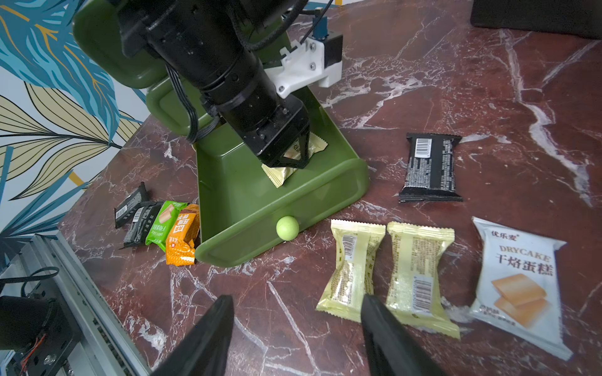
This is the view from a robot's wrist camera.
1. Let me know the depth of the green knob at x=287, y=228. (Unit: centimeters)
Roughly 22 centimeters from the viewpoint.
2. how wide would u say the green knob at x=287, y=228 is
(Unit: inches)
Around 1 inch across.
